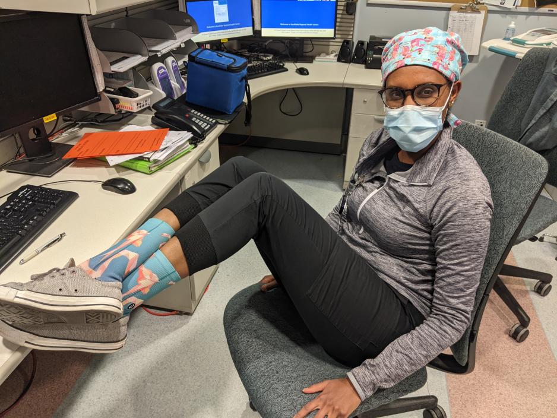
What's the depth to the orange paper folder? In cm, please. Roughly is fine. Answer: approx. 150 cm
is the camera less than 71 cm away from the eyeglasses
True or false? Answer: false
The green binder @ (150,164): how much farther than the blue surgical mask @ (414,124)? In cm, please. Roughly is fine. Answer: approx. 25 cm
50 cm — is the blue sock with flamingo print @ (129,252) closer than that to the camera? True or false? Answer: false
